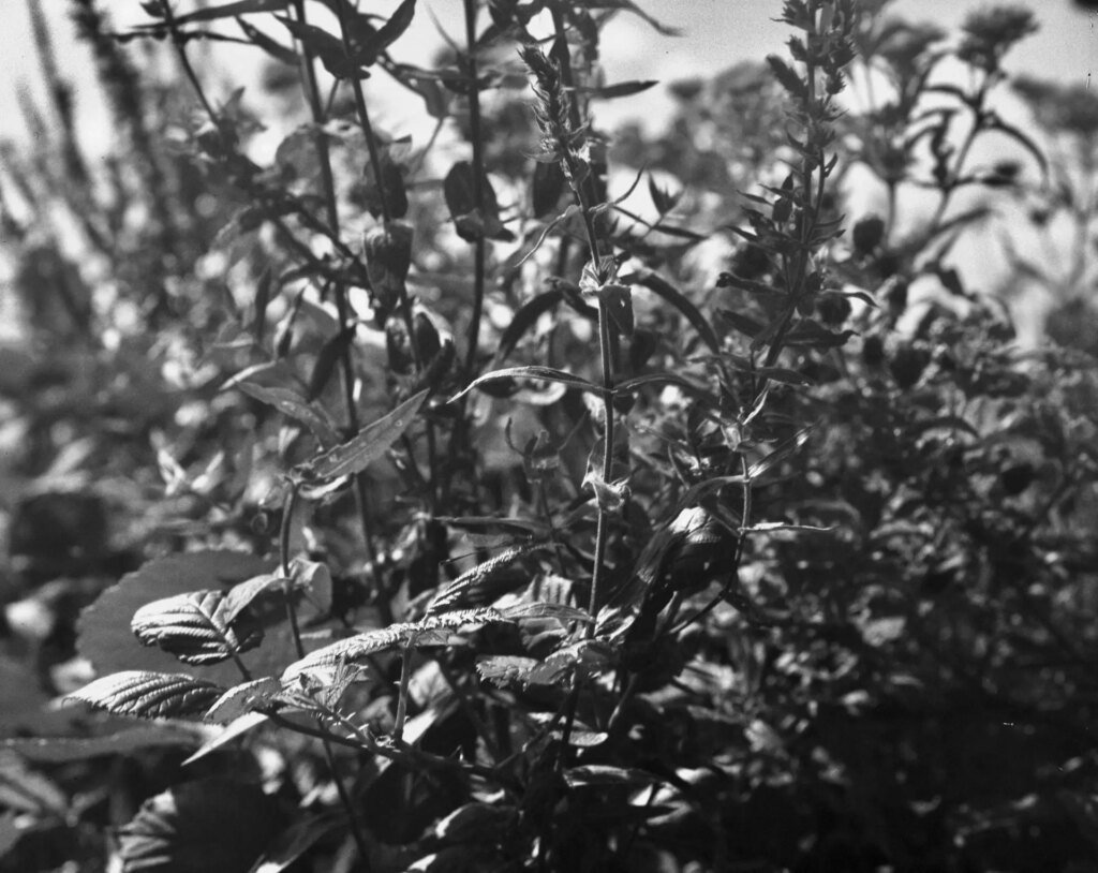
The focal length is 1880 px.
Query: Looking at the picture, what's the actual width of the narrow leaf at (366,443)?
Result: 0.4 inches
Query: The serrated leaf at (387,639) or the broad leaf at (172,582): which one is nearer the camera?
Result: the serrated leaf
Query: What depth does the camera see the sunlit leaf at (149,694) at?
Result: 24.8 inches
